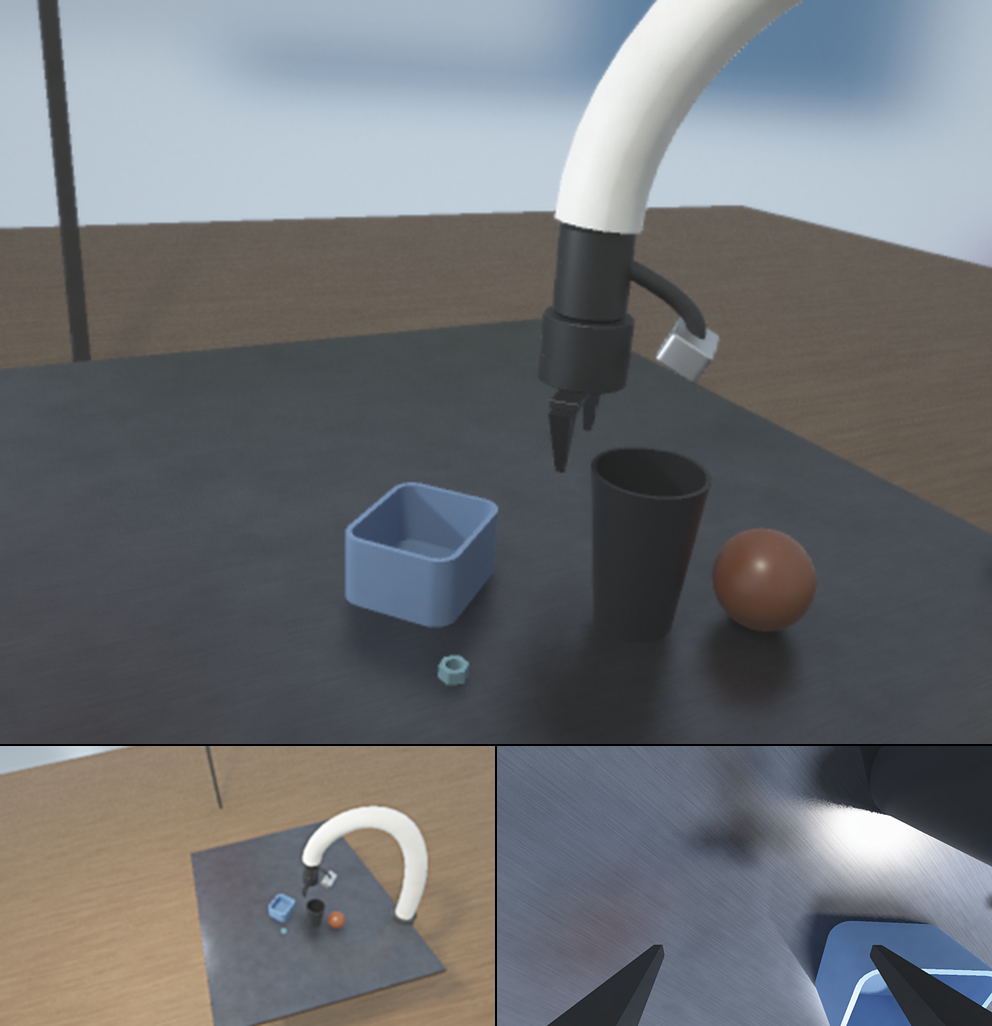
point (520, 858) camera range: 0.152 meters
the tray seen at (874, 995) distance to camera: 0.214 meters
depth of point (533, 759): 0.128 meters
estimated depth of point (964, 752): 0.073 meters
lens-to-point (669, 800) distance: 0.140 meters
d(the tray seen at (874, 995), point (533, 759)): 0.303 meters
